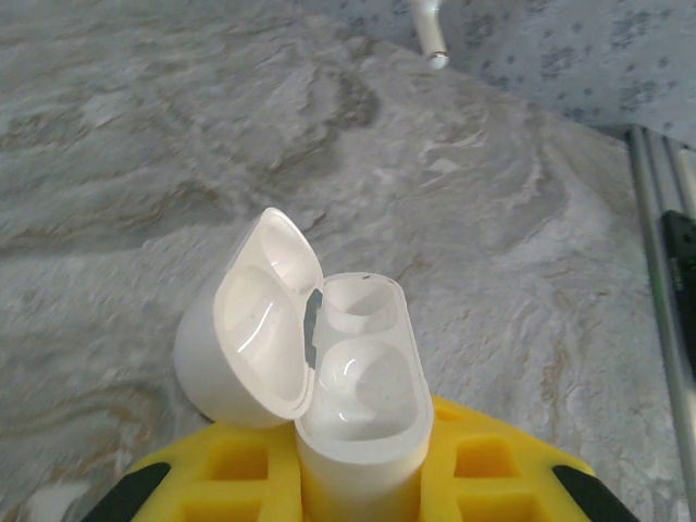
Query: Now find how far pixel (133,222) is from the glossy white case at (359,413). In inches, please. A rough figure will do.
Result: 10 inches
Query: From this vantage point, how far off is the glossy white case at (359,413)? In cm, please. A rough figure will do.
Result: 7 centimeters
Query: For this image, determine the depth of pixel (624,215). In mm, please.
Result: 429 millimeters
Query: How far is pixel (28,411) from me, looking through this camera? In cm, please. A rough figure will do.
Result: 19 centimeters
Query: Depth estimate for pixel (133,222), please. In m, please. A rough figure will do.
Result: 0.27 meters
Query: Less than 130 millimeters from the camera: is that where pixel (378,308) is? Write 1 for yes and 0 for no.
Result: 1
